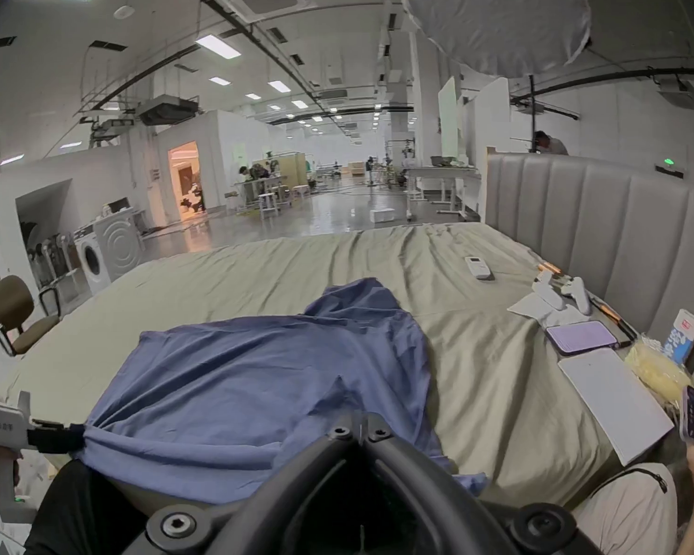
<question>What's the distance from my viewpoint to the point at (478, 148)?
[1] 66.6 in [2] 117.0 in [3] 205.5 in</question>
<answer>2</answer>
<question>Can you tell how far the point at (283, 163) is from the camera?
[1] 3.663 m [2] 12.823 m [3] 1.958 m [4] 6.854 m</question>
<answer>4</answer>
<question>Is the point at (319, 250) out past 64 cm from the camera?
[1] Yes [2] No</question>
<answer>1</answer>
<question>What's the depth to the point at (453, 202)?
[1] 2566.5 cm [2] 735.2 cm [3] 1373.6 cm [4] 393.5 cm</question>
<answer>4</answer>
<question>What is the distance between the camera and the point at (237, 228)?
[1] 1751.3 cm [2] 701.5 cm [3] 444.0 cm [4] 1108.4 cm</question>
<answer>3</answer>
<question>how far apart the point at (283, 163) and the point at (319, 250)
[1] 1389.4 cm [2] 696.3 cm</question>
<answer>2</answer>
